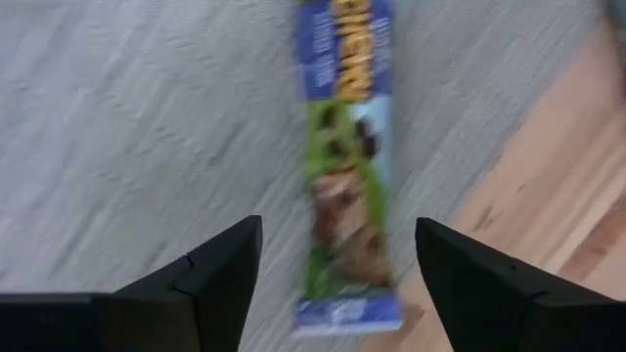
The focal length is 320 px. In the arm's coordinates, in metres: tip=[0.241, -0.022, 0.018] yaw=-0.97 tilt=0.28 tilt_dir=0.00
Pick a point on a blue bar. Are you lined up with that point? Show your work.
Blue bar: at (347, 166)
Where the gripper would land: (343, 232)
Error right in the image ≈ 0.001 m
Error up in the image ≈ 0.024 m
Image right, in the arm's axes = (cos(yaw), sin(yaw)) = (cos(-0.97), sin(-0.97)) = (0.565, -0.825)
Image up, in the arm's axes = (-sin(yaw), cos(yaw)) = (0.825, 0.565)
Move = error right × image right + error up × image up = 0.001 × (0.565, -0.825) + 0.024 × (0.825, 0.565) = (0.020, 0.013) m
Goal = tip + move = (0.241, -0.022) + (0.020, 0.013) = (0.261, -0.009) m
Distance to move = √(0.020² + 0.013²) = 0.024 m
Lined up (within 0.02 m)? 0.024 ≥ 0.02, so no
